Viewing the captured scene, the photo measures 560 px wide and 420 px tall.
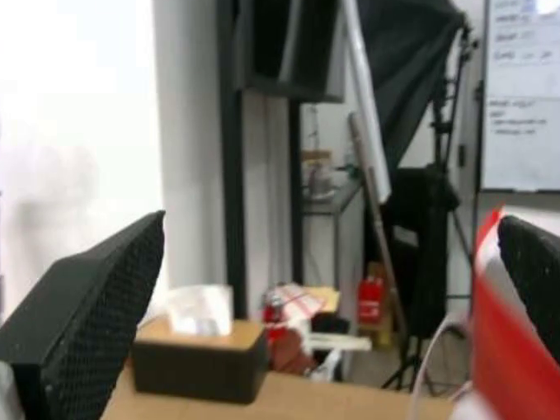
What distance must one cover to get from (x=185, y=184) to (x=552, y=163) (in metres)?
2.087

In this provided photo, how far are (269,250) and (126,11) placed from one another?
25.91 inches

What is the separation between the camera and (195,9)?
88.9 cm

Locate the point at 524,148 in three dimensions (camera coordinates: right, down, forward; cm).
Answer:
(134.0, -25.5, 213.4)

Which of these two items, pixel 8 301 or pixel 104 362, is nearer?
pixel 104 362

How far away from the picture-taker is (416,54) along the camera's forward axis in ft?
3.846

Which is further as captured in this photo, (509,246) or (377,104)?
(377,104)

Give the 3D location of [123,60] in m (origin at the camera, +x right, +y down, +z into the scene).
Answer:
(-0.298, -0.214, 0.771)

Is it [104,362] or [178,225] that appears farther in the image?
[178,225]

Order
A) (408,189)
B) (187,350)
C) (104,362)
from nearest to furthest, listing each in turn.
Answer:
(104,362) < (187,350) < (408,189)

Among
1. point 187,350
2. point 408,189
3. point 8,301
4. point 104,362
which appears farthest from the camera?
point 408,189

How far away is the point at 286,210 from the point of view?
1384 mm

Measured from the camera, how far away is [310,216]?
69.06 inches

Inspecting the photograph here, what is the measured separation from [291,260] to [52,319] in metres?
1.341

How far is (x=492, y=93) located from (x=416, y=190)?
1.879 ft

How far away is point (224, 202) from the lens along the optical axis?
35.56 inches

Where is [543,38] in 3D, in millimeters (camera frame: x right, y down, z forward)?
(1388, -679, 2038)

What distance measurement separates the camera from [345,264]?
6.904 feet

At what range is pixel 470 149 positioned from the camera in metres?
2.298

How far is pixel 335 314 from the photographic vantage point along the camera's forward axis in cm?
125.6

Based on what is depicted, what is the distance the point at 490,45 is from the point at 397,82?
130.7 cm

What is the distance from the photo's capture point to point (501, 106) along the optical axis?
7.018 feet

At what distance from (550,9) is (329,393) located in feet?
6.979
